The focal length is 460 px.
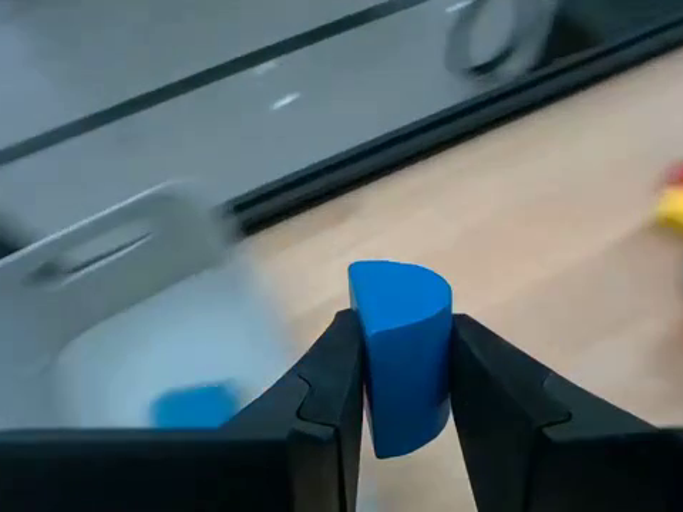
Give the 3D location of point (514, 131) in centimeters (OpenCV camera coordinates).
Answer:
(12.5, -9.0, 32.7)

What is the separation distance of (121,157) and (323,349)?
5.113 ft

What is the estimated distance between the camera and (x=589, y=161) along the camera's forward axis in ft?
1.02

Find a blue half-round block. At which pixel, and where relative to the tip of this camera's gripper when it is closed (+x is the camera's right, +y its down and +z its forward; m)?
(400, 349), offset (-0.002, -0.002, -0.019)

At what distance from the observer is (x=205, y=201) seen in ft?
0.80

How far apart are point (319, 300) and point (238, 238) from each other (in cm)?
7.0

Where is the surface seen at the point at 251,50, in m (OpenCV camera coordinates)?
(-0.309, -0.709, 1.603)

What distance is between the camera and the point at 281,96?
1.50 m

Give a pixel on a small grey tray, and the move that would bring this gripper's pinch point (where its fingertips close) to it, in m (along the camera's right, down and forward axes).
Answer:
(57, 334), offset (-0.180, 0.026, 0.164)

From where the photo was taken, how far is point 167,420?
24.0 centimetres

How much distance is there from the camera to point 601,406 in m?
0.06

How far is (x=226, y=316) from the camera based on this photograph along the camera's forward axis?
286mm

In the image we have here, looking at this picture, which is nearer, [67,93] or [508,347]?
[508,347]

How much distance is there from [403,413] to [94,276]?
0.22m

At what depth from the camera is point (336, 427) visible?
0.198 feet

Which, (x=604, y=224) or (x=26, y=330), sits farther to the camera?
(x=604, y=224)

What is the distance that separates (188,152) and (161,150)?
0.09 meters

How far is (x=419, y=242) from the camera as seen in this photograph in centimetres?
29.7

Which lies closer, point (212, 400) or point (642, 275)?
point (212, 400)
